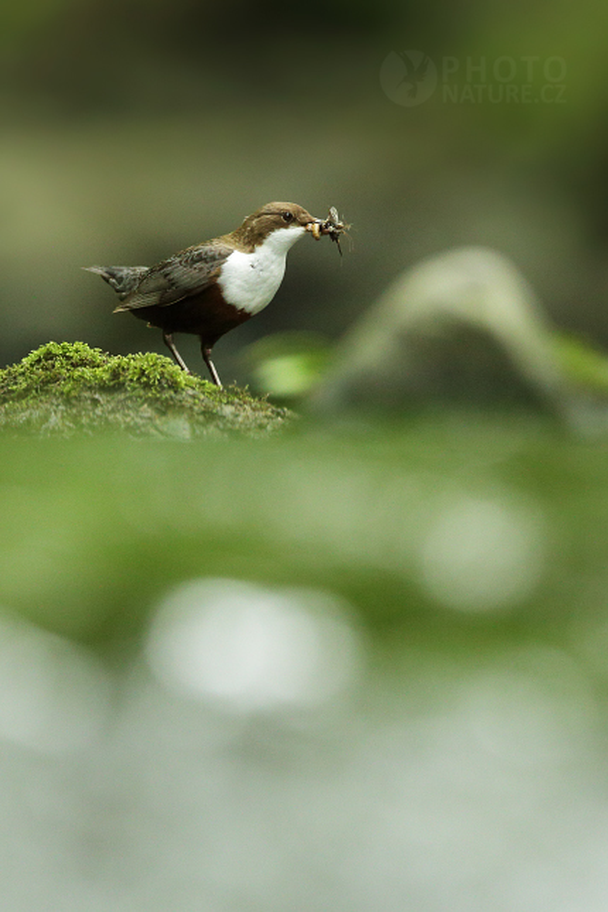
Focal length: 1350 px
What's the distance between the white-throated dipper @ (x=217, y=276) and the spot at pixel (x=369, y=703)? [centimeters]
About 48.1 centimeters, straight-line.
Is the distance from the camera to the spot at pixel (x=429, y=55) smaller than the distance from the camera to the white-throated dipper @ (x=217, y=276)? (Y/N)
N.
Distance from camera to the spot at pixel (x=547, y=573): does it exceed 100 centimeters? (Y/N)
N.
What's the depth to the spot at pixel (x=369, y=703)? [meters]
Close to 0.567 meters.
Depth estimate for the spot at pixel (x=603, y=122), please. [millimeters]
Depth: 1222 millimeters.
